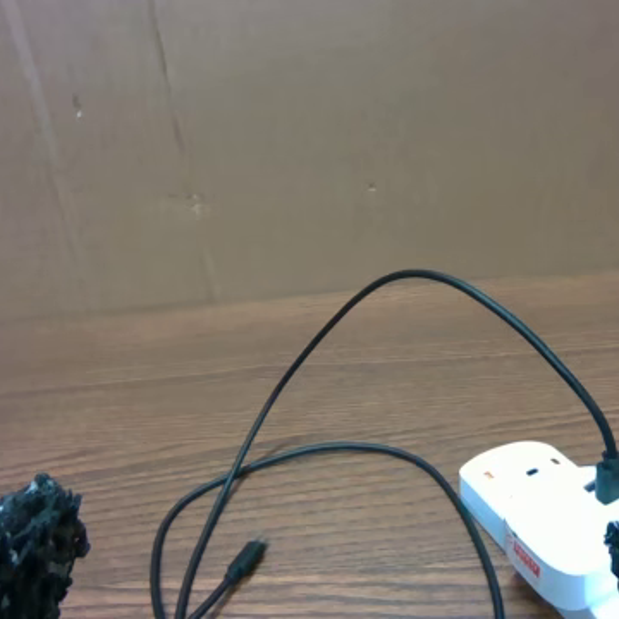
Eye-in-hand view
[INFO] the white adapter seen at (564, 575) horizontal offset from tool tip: Right by 8.6 cm.
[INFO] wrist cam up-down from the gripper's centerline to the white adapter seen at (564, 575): Down by 12.6 cm.
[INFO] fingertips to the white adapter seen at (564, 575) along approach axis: 9.3 cm.
